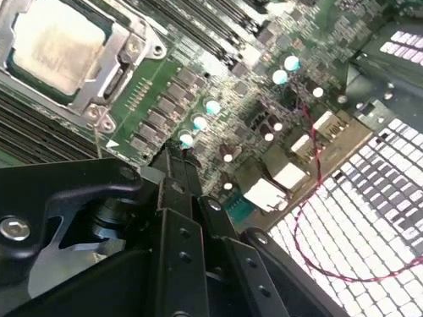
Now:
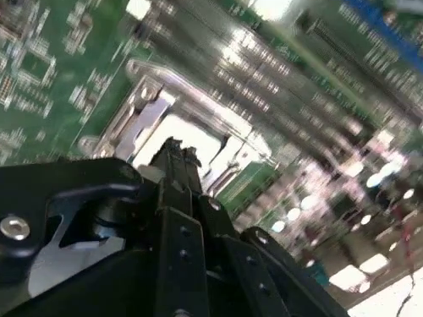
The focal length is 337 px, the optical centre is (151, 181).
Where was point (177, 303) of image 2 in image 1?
on the gripper
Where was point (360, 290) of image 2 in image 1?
[280, 208]
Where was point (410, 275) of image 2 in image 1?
[322, 184]
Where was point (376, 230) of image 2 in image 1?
[289, 139]
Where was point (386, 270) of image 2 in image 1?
[303, 184]
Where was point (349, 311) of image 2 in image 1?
[268, 234]
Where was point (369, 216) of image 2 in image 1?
[280, 123]
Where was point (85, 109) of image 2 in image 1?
out of view
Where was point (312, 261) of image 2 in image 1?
[230, 185]
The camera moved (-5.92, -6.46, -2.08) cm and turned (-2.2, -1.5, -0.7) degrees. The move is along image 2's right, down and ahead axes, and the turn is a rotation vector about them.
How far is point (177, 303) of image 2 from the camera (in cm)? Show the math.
In image 1: it moves with the camera, so can't triangulate
Depth by eye ~ 6.7 cm
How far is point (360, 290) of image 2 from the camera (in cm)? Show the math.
In image 1: (280, 208)
Lens distortion: small
Without the rotation = (280, 208) rotated by (2.2, 1.5, 0.7) degrees = (290, 197)
Shift in y = 197 - 290 = -93 px
Pixels from centre = 197 - 181 = 16 px
Depth = (focal length * move down - pixels from centre * move ahead) / shift = (337 * (-6.46) - 16 * (-2.08)) / (-93) = (-2177.02 - (-33.28)) / (-93) = -2143.74 / (-93) = 23.1 cm
